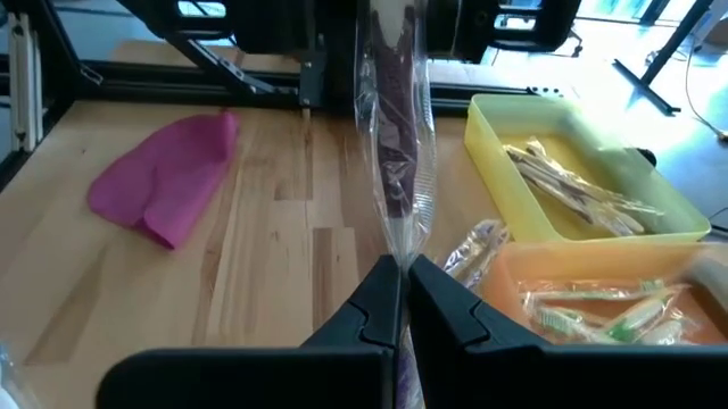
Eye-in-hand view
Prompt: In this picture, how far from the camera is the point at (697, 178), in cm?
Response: 201.9

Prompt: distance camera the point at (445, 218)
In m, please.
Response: 0.427

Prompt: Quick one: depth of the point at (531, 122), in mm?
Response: 550

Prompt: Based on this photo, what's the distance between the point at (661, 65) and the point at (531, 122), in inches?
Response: 118.2

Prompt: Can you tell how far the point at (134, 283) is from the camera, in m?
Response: 0.323

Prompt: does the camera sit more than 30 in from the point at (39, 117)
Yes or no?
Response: no

